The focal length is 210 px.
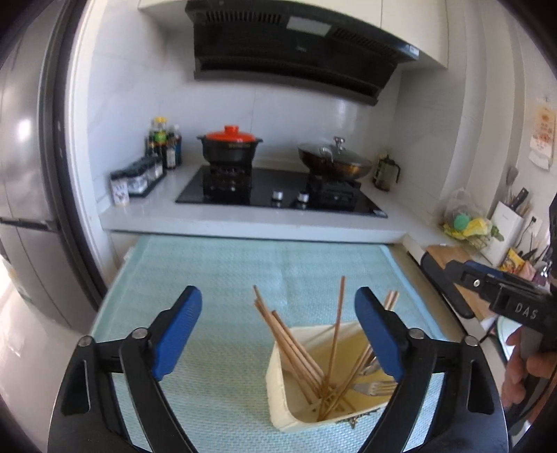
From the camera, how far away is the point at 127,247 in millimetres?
579

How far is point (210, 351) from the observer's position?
314 mm

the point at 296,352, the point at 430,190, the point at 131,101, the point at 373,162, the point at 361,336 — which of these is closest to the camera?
the point at 296,352

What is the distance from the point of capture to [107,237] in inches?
21.15

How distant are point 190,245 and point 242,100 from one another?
2.451 ft

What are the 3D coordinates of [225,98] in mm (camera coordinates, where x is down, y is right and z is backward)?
(-630, -243, -862)

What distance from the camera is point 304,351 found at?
23.8 cm

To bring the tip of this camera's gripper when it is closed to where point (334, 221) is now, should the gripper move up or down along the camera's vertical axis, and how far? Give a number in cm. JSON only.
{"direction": "up", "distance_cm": 6.5}

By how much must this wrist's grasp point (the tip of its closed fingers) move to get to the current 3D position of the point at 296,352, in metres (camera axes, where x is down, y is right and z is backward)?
(0.114, 0.024, -0.102)

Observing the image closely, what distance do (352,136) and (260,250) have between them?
0.849m

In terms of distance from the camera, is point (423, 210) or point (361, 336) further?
point (423, 210)

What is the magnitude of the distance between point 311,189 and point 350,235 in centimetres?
29.5

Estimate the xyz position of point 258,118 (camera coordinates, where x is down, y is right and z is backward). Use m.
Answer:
(-0.541, -0.090, -0.940)

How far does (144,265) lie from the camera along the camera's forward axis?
1.476ft

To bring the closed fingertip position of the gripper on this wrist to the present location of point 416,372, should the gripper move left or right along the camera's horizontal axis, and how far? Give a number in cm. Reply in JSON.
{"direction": "right", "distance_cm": 5.1}

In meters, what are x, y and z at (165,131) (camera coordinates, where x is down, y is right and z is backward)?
(-0.443, -0.498, -0.793)

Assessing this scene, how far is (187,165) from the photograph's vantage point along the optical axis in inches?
37.29

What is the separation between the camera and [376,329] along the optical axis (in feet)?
0.287

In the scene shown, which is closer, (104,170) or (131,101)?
(104,170)

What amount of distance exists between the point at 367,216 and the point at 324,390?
2.008 feet

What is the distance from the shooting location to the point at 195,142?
951 millimetres

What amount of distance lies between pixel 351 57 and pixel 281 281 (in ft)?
3.024

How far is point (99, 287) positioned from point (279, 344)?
0.721 m

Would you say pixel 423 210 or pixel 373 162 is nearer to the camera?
pixel 423 210

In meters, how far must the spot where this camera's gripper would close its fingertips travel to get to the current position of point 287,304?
0.325

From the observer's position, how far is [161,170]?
30.40 inches

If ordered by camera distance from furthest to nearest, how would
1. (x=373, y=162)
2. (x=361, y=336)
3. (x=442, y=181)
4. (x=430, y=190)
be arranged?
(x=373, y=162) > (x=430, y=190) > (x=442, y=181) > (x=361, y=336)
